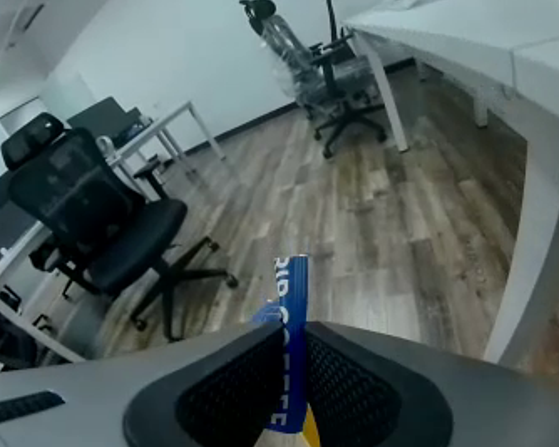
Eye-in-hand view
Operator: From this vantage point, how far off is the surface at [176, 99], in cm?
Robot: Estimated at 300.6 centimeters.
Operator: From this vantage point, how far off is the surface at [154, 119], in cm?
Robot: Estimated at 247.6 centimeters.
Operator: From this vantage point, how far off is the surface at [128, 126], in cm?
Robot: Estimated at 213.1 centimeters.
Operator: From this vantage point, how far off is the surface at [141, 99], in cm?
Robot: Estimated at 306.8 centimeters.
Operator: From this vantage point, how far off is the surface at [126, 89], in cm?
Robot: Estimated at 299.2 centimeters.
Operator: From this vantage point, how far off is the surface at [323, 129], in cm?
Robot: Estimated at 203.8 centimeters.
